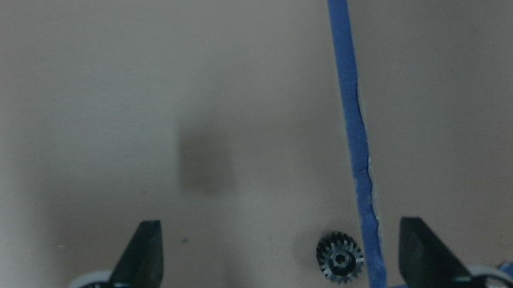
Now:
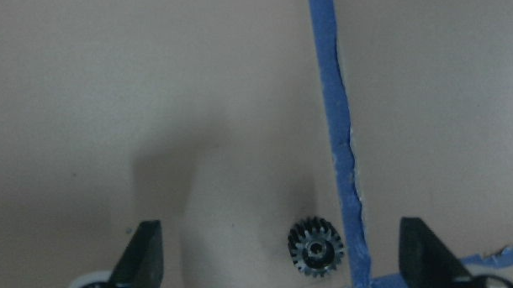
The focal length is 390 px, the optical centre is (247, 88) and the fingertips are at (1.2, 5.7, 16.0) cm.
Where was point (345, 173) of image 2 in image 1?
[364, 195]
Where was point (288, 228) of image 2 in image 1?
[317, 242]
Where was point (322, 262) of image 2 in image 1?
[346, 271]
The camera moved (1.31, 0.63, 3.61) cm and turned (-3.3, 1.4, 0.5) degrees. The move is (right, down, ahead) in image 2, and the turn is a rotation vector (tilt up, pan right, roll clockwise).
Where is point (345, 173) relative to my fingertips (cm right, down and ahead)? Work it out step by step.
In image 1: (364, 195)
Lens distortion: small
Corrected for the turn = (364, 195) rotated by (3.3, -1.4, -0.5) degrees = (353, 170)
Parallax in x = 353 − 345 = 8 px, too small to triangulate
Depth ≈ 16.6 cm
Right of the camera = (x − centre x) × depth / focal length = (345 − 247) × 16.6 / 390 = 4.2 cm
Down from the camera = (y − centre y) × depth / focal length = (173 − 88) × 16.6 / 390 = 3.6 cm
From the fingertips = (right, down, depth) − fingertips = (4.2, 3.6, 16.6) − (1.2, 5.7, 16.0) = (3.0, -2.1, 0.6) cm
Is that point where the fingertips would close? no
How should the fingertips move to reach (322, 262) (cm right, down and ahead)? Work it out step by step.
In image 1: (346, 271)
Lens distortion: small
Corrected for the turn = (346, 271) rotated by (3.3, -1.4, -0.5) degrees = (335, 243)
Parallax in y = 243 − 262 = -19 px
Pixels from centre = 243 − 88 = 155 px
Depth = (focal length × move down − pixels from centre × move ahead) / parallax = (390 × 0.63 − 155 × 3.61) / (-19) = (245.7 − 559.55) / (-19) = -313.85 / (-19) = 16.5 cm
Right of the camera = (x − centre x) × depth / focal length = (322 − 247) × 16.5 / 390 = 3.2 cm
Down from the camera = (y − centre y) × depth / focal length = (262 − 88) × 16.5 / 390 = 7.4 cm
From the fingertips = (right, down, depth) − fingertips = (3.2, 7.4, 16.5) − (1.2, 5.7, 16.0) = (2.0, 1.7, 0.5) cm
Is that point where the fingertips would close? maybe
